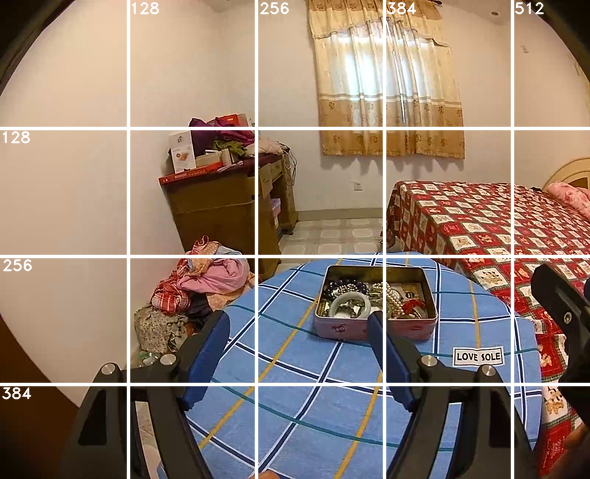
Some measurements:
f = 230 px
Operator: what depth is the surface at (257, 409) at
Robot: 9.8 inches, roughly.
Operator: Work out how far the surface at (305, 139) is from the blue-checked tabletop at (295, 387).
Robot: Approximately 87.0 inches.
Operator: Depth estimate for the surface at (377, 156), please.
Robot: The depth is 79.4 inches.
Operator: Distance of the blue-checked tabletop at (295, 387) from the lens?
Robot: It's about 11.0 inches away.
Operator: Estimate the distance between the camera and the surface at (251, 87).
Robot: 71.4 inches.
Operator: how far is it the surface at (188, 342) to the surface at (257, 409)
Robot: They're about 9.4 inches apart.
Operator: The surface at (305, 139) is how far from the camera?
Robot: Roughly 80.6 inches from the viewpoint.
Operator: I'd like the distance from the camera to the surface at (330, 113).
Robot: Roughly 72.3 inches.
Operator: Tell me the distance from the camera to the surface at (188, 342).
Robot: Roughly 3.2 inches.
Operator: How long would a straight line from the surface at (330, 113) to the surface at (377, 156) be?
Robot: Just about 24.5 inches.
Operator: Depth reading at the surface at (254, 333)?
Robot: The depth is 14.7 inches.
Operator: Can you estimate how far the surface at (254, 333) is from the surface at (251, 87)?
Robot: It's about 92.7 inches.
